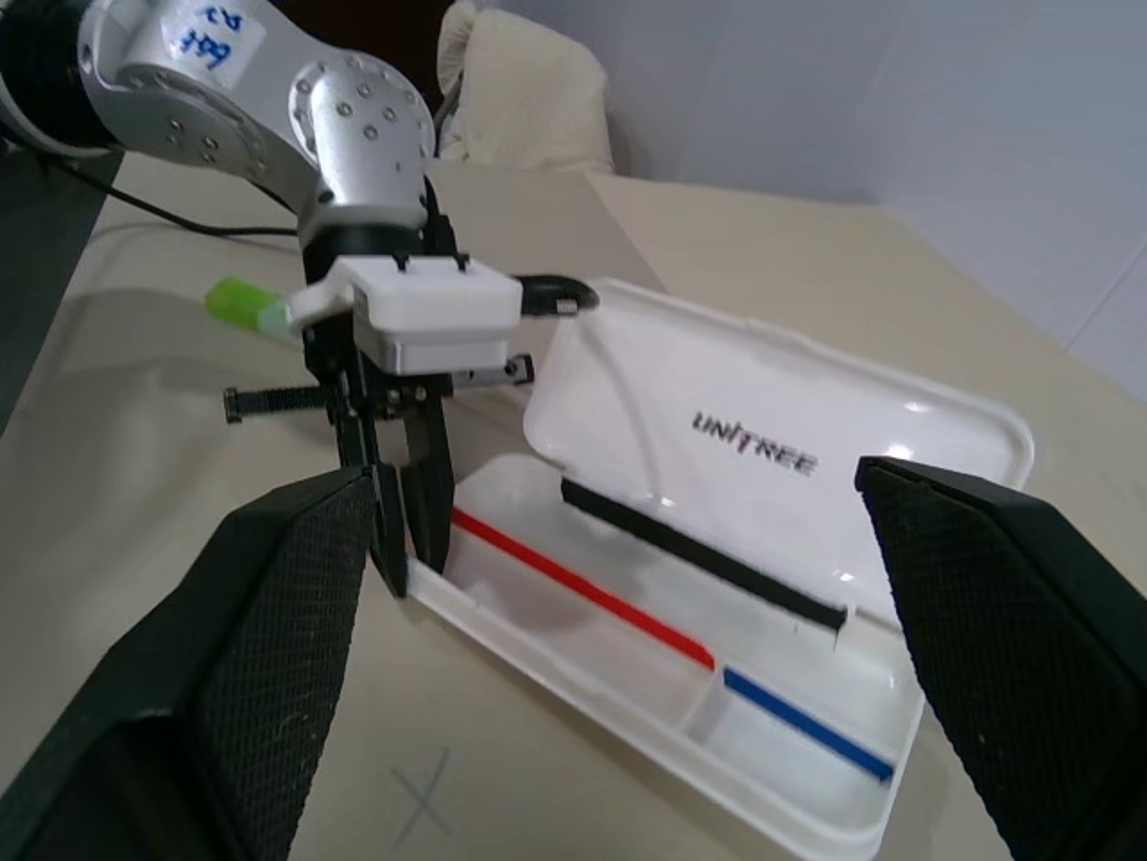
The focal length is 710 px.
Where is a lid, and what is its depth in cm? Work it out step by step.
Position in the image: (726, 426)
Edge pixels: (736, 556), (813, 343)
Size in pixels = sqrt((813 - 736)^2 + (556 - 343)^2) = 226 px
True size: about 9.5 cm
Distance = focal length * true size / size in pixels = 710 * 9.5 / 226 = 29.8 cm
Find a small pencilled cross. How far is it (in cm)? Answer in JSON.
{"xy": [420, 797], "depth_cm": 21.1}
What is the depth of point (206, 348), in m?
0.36
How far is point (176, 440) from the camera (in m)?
0.30
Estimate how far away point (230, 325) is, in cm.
38.0
